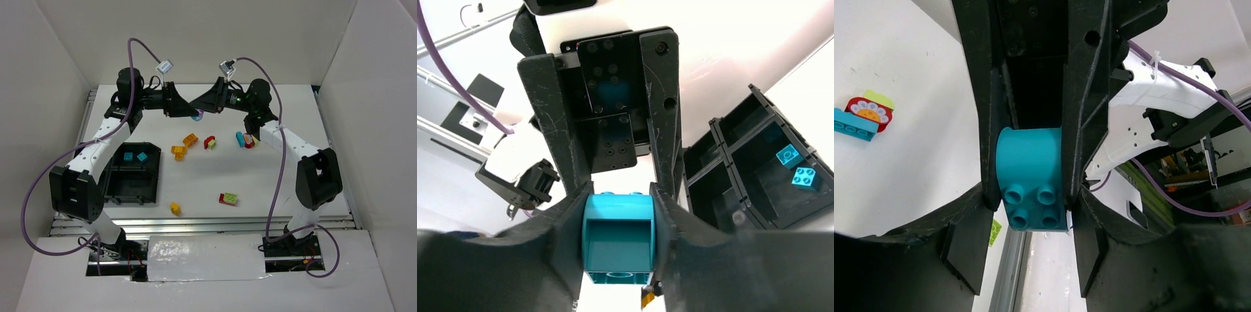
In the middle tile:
(1) Find the distance between the blue brick at x=616, y=244 and the camera. Use cm. No need to be exact.
Solution: 11
(2) Find the distance between pixel x=621, y=111 and the camera. Use cm. No need to be exact.
Solution: 18
(3) Find the distance between pixel x=823, y=45 and the camera. Use cm. No need to be exact.
Solution: 57
(4) Find the distance between pixel x=626, y=62 and the camera. Use cm. No need to be exact.
Solution: 16
(5) Find the distance between pixel x=464, y=174 and the camera. Use cm. No need to be exact.
Solution: 265
